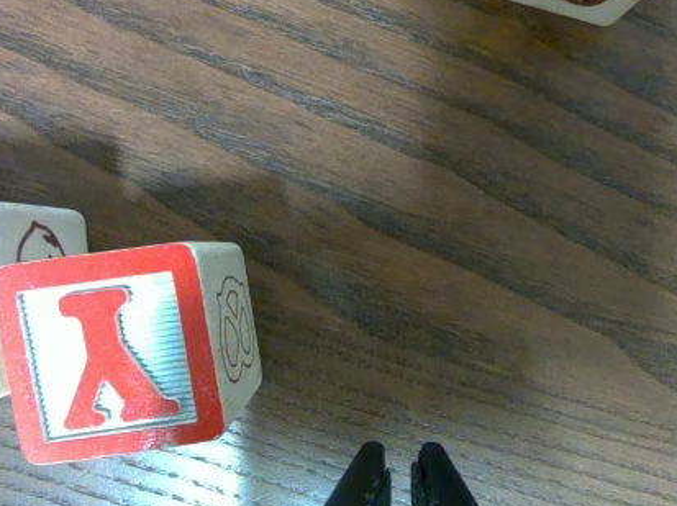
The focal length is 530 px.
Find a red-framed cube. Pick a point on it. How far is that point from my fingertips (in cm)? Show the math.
Where the fingertips would meet: pixel (392, 473), depth ≈ 9.5 cm
Red-framed cube: pixel (125, 323), depth ≈ 7.7 cm
Forward = object depth - fingertip depth = 7.7 - 9.5 = -1.8 cm
Right of the fingertips ≈ -3.8 cm
Down from the fingertips ≈ -2.8 cm
Total distance = √(forward² + right² + down²) = √((-1.8)² + (-3.8)² + (-2.8)²) = 5.1 cm
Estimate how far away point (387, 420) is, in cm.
11.1
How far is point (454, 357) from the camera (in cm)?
11.1
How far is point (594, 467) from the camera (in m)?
0.12
